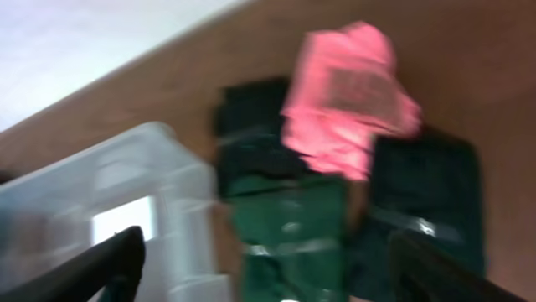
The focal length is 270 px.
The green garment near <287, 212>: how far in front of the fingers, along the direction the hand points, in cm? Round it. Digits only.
19
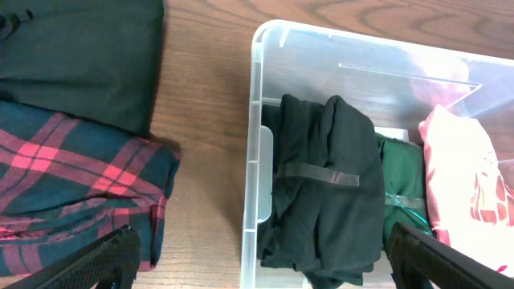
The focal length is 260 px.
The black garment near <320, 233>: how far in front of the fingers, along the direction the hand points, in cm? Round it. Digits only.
10
